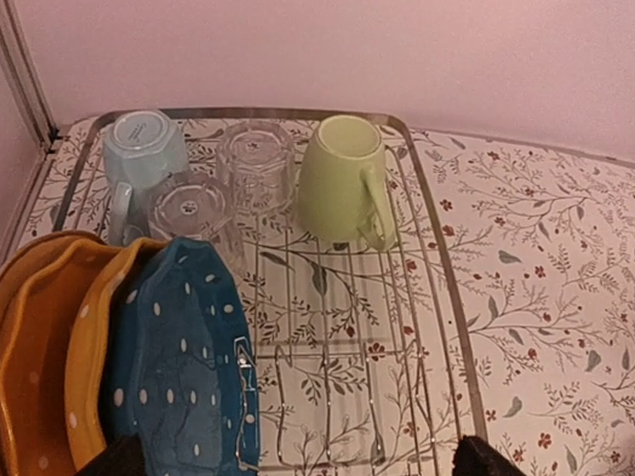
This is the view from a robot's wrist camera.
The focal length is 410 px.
If this photo were flipped horizontally, which side would the light blue mug at (x=144, y=149) be on, right or left? Answer: Right.
Which side of the light blue mug at (x=144, y=149) do I put my fingers on to slide it closer to the gripper, right or left, in the camera view? Answer: Left.
If the left and right halves of the photo were swapped, would the tan plate at (x=28, y=384) end up in the left half? Answer: No.
